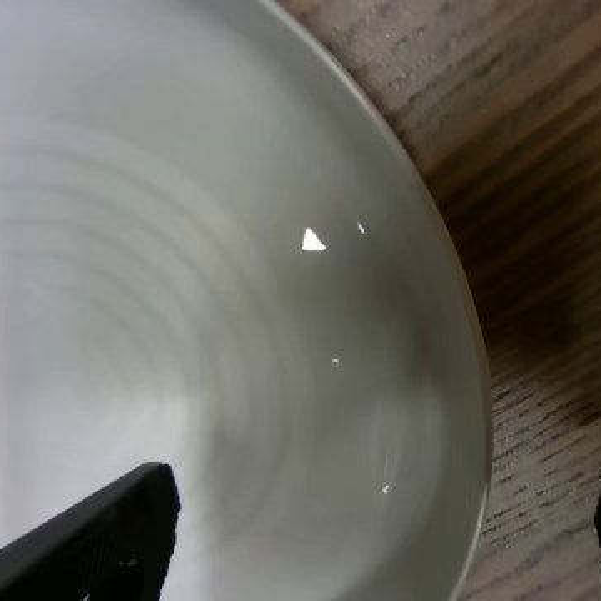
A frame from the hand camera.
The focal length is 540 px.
The plate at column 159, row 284 sits on which side of the fingers, left or right?
A: left
B: right
A
how far till the fingertips are even with the plate
A: 2.1 inches
B: 1.3 inches
C: 0.7 inches
B
wrist cam says up or down from the tool axis for the plate?
A: up
B: down
A
